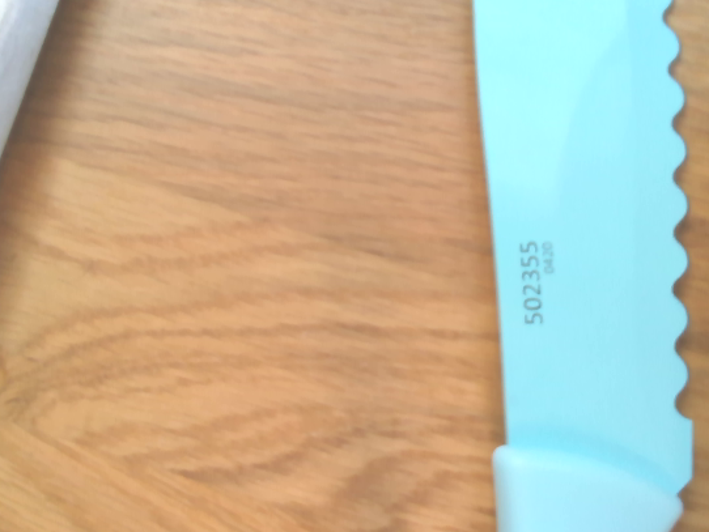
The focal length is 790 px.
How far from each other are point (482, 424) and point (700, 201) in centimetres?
5.7

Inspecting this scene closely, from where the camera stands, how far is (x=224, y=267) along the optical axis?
0.15m

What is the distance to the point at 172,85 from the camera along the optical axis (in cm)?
14.6

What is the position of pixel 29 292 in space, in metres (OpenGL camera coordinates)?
(-0.059, -0.005, -0.145)

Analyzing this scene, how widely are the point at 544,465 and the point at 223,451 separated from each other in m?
0.06

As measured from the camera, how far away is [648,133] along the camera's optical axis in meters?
0.14

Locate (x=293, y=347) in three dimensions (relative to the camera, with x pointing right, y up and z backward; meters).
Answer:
(-0.011, -0.015, -0.145)

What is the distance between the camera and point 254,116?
0.481ft

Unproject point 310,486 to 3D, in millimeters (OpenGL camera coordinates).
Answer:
(-8, -40, -145)

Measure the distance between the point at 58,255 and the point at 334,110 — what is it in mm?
57

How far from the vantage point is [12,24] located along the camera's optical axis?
136 mm

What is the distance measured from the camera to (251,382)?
0.476ft

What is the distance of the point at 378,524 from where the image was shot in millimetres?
145

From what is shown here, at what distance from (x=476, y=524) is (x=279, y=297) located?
0.178 ft

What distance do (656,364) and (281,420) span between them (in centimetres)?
6.6

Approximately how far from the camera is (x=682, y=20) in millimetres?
147

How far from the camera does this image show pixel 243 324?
145mm

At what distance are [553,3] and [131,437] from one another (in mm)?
109
